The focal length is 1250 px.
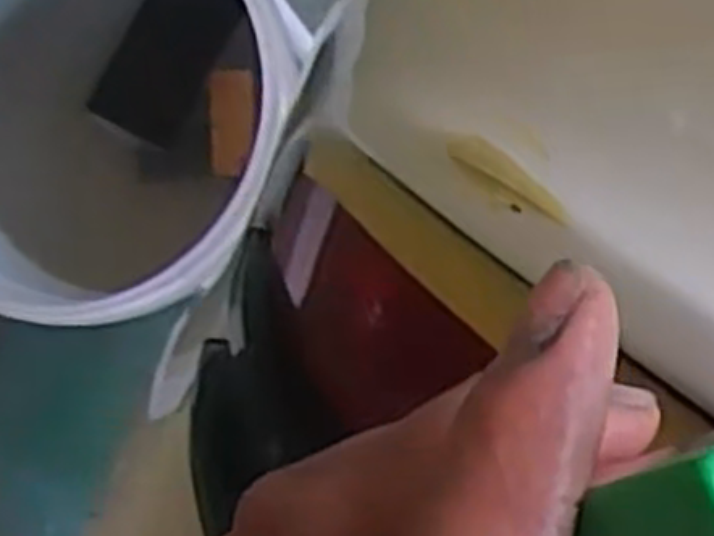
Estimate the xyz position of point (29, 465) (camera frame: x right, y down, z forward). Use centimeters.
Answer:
(-32.8, 19.9, 128.2)

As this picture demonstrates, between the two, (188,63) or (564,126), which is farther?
(188,63)

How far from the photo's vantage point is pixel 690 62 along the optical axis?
231 millimetres

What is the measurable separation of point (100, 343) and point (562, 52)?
1.088 meters

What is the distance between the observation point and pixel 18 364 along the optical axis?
124.8cm

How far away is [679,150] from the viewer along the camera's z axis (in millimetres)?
222

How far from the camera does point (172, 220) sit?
981mm

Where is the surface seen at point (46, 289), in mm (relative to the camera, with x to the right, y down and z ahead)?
(-221, 16, 907)

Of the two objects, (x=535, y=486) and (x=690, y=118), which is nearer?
(x=535, y=486)

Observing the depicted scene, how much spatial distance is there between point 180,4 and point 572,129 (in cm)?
78.5

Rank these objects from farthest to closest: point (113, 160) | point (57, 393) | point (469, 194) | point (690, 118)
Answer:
1. point (57, 393)
2. point (113, 160)
3. point (469, 194)
4. point (690, 118)

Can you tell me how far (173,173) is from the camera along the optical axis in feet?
3.226

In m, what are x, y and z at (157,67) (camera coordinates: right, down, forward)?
(-0.154, -0.156, 0.982)

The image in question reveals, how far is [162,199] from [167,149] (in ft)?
0.131

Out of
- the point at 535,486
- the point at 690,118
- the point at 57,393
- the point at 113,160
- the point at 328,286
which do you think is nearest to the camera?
the point at 535,486

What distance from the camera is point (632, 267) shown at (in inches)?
8.45

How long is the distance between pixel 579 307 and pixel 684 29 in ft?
0.372

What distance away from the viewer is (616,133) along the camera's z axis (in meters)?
0.233

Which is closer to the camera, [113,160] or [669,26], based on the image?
[669,26]

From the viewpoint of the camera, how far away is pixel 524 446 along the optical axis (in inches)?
5.30

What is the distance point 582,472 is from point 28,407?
119.1cm

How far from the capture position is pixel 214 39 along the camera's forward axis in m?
0.994
